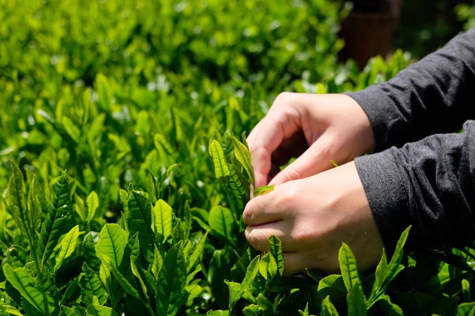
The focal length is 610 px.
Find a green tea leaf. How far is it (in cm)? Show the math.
Position in the image: (56, 217)
Opposite edges: (43, 265), (65, 172)
Size in the image = √((65 − 43)² + (265 − 172)²) = 96 px
Actual size ≈ 7.2 cm
Distance from the camera = focal length × actual size / size in the image = 610 × 7.2 / 96 = 45.8 cm
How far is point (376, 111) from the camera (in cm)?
57.7
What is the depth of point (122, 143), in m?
0.666
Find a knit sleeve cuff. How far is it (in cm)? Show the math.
Position in the image: (385, 193)
Opposite edges: (376, 154), (393, 250)
Size in the image = √((393 − 376)² + (250 − 154)²) = 97 px
Actual size ≈ 7.4 cm
Distance from the camera = focal length × actual size / size in the image = 610 × 7.4 / 97 = 46.5 cm
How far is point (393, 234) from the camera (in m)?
0.457
